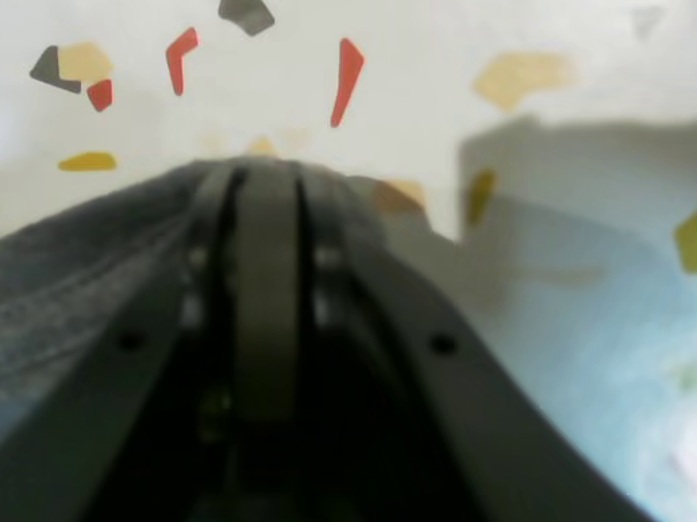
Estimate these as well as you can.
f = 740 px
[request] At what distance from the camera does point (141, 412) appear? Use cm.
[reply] 7 centimeters
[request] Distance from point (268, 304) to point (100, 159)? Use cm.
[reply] 7 centimeters
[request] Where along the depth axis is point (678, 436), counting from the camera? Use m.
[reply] 0.13 meters
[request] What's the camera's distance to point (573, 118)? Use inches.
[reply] 5 inches
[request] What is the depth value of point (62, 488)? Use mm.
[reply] 62 millimeters
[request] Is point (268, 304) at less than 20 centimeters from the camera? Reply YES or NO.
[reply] YES
